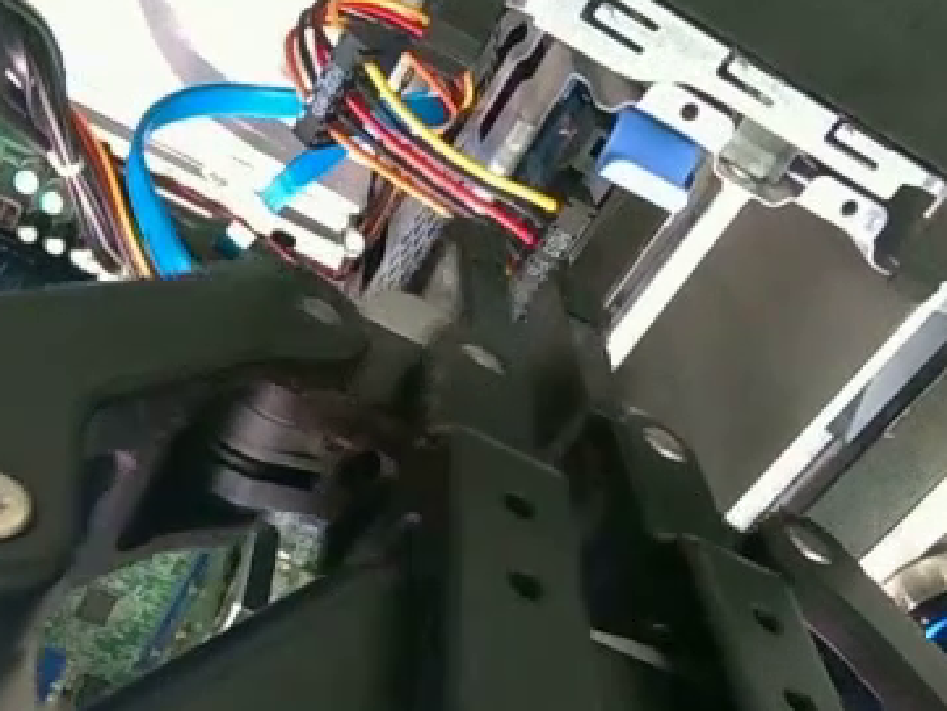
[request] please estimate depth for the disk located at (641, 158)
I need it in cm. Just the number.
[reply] 18.4
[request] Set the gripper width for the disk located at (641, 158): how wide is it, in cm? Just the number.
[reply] 1.7
